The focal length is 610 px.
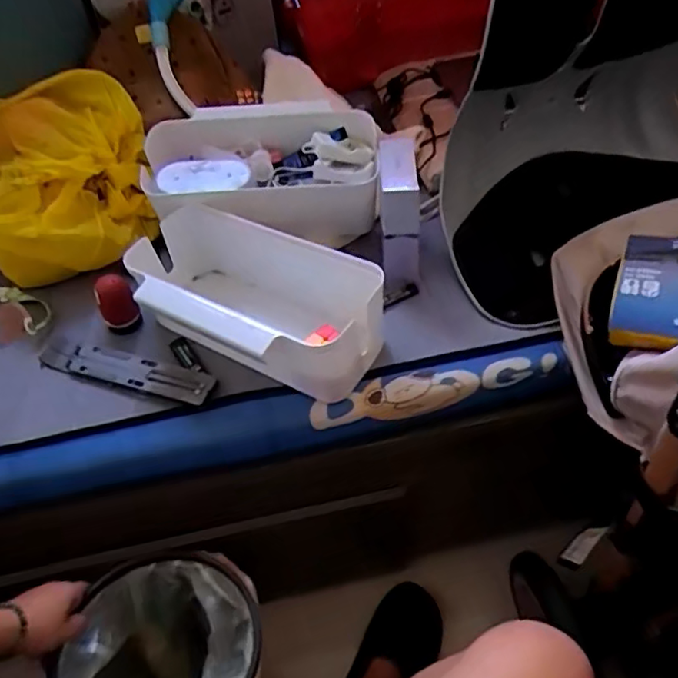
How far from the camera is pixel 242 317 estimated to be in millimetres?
707

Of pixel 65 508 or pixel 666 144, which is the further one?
pixel 666 144

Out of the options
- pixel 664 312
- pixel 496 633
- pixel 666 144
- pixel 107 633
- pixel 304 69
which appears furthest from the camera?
pixel 304 69

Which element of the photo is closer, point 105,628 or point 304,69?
point 105,628

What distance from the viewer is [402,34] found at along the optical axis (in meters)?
1.18

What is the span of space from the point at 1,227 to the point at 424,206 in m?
0.61

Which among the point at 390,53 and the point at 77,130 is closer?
the point at 77,130

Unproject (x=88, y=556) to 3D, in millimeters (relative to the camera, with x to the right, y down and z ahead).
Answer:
(-345, 298, 836)

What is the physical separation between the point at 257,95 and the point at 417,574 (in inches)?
34.83

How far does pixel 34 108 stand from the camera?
0.92m

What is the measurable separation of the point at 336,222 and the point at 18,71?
21.37 inches

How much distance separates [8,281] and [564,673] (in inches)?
34.26

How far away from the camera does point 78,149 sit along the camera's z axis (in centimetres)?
92.2

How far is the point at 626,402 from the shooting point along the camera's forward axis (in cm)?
59.5

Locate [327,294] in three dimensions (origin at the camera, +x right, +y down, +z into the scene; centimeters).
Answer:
(-1.7, -6.2, 85.5)

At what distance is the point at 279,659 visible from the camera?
1.23 metres

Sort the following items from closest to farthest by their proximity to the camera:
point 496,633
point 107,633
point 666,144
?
point 496,633 < point 107,633 < point 666,144

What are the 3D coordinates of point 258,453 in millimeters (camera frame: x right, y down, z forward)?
(-99, 141, 754)

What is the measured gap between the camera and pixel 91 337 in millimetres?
846

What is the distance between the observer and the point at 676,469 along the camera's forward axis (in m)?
0.53

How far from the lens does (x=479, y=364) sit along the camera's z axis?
0.77 meters

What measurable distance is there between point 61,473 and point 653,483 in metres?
0.64

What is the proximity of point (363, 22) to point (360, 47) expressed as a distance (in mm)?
52
